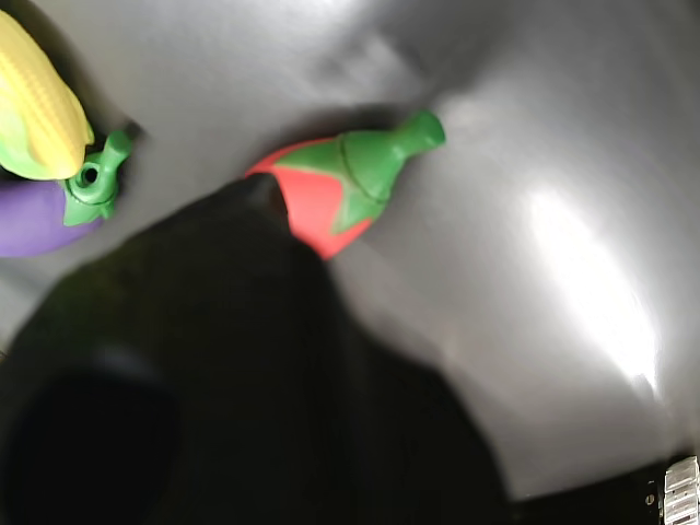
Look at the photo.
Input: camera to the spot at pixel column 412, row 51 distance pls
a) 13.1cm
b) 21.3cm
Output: a
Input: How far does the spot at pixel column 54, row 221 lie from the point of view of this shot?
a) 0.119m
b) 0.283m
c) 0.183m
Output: c
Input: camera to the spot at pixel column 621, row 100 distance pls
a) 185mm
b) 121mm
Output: b
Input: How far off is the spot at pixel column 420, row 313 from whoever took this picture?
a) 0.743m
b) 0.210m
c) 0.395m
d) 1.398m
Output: b
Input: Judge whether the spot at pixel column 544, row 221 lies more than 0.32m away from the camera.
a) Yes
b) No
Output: b
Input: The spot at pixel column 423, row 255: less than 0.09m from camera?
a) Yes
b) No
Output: b
